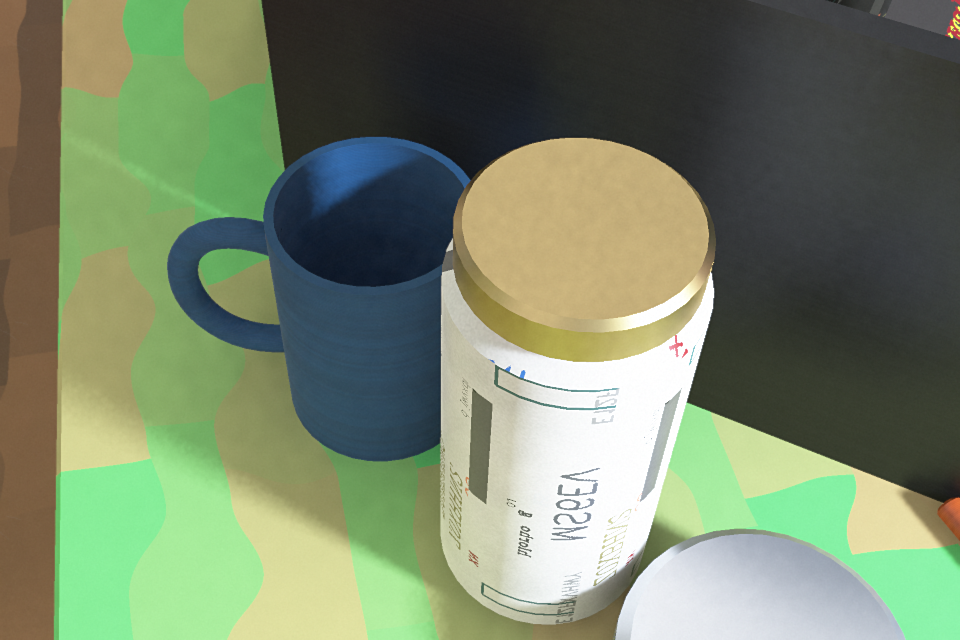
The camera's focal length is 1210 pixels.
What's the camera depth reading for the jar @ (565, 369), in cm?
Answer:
27.5
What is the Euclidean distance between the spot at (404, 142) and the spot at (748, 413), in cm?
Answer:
15.3
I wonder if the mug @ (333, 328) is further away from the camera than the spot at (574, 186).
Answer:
yes
